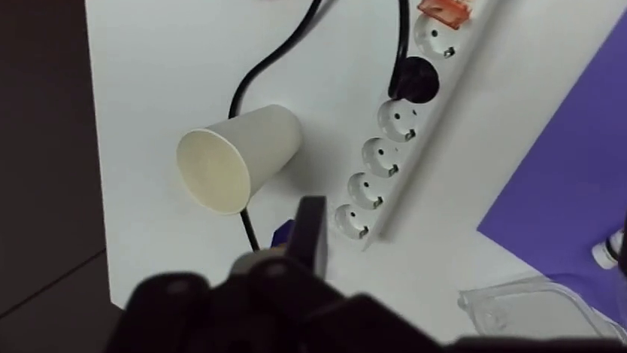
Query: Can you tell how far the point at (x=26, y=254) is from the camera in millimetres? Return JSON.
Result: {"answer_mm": 1394}
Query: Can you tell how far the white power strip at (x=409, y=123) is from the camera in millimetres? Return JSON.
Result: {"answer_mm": 481}
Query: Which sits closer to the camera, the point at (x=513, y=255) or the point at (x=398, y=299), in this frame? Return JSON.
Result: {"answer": "point at (x=513, y=255)"}
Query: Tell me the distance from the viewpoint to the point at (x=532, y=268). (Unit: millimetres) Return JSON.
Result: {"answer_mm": 506}
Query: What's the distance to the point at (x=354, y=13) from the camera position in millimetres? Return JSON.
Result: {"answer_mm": 494}
